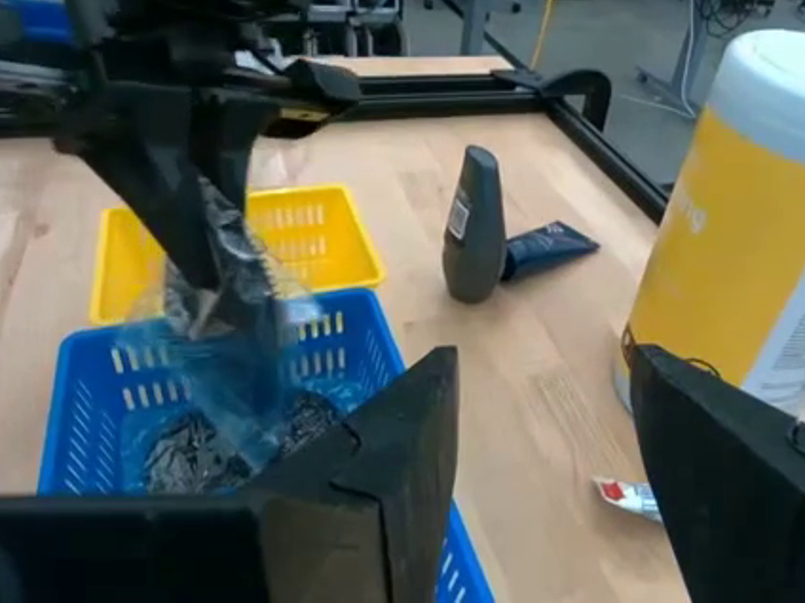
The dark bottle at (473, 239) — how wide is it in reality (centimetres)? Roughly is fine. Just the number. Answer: 4
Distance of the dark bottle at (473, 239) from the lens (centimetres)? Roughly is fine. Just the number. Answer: 40
